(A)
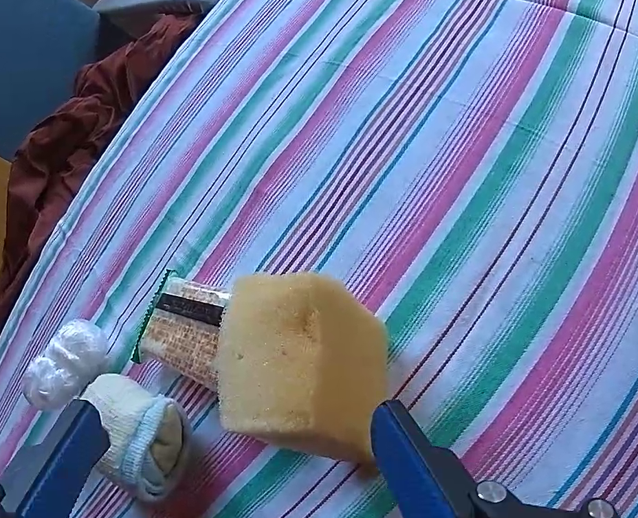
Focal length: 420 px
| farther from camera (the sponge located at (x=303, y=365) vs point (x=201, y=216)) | point (x=201, y=216) |
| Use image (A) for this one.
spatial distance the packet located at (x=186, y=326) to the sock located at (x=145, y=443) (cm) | 6.4 |
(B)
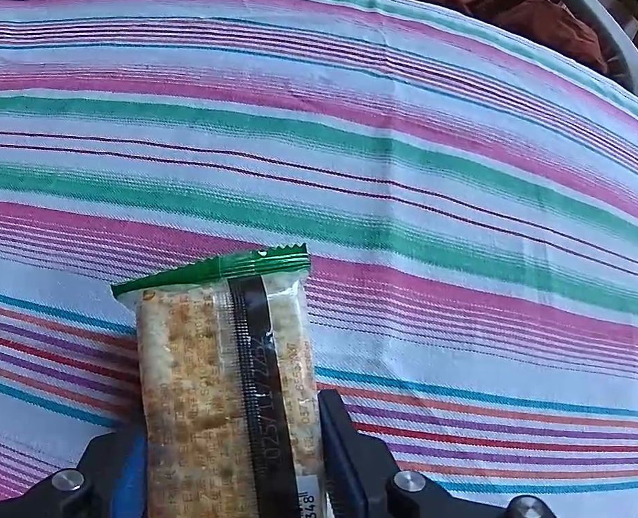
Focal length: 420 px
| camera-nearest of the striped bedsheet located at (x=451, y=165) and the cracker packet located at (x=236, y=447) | cracker packet |
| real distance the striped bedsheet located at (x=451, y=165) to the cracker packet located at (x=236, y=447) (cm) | 14.4 |
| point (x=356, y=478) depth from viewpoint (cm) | 7.9 |
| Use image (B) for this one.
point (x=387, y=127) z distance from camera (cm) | 18.3 |
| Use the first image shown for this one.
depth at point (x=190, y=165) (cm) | 29.2 |
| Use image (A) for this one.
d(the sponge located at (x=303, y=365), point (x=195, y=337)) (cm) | 10.0 |
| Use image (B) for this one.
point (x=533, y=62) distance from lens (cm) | 24.5 |
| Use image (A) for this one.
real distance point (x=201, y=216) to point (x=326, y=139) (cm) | 9.7 |
